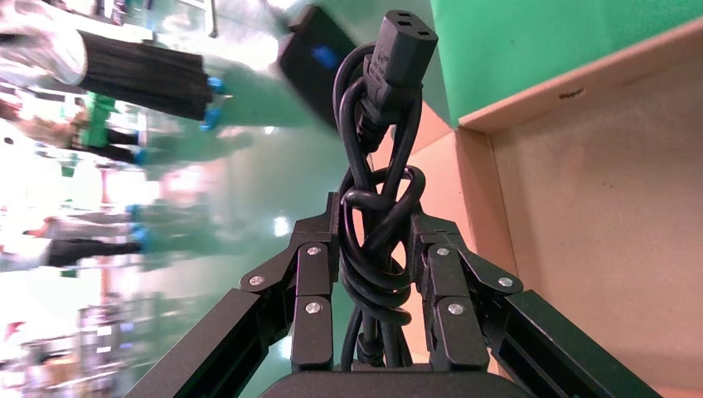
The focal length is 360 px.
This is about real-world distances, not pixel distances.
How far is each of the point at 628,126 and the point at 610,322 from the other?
162mm

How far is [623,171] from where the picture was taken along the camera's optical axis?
0.29 m

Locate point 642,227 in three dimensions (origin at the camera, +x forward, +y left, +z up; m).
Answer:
(0.281, -0.228, -0.019)

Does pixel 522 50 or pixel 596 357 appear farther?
pixel 522 50

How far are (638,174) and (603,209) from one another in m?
0.04

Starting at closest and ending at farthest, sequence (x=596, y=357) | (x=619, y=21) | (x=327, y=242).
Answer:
(x=596, y=357) < (x=327, y=242) < (x=619, y=21)

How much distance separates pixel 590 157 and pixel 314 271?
0.30 meters

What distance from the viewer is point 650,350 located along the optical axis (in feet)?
0.92

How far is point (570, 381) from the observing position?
0.08m

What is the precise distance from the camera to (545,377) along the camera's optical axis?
0.09 meters

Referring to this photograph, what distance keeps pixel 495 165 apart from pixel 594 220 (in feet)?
0.35

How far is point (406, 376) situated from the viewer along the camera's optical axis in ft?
0.23

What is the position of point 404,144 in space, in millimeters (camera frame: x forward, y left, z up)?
(146, -21, 24)

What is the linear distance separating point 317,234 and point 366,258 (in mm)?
26

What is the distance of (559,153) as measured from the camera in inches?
12.82

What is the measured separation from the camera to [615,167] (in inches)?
11.52

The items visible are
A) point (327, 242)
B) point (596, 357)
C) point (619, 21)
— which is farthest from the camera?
point (619, 21)

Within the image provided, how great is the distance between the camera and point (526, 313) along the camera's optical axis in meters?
0.10

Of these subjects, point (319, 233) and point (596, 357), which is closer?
point (596, 357)

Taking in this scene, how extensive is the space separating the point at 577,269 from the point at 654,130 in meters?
0.13

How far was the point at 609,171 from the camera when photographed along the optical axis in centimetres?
29.6

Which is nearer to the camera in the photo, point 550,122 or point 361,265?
point 361,265

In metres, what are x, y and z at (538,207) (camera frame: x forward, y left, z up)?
(0.342, -0.177, -0.004)
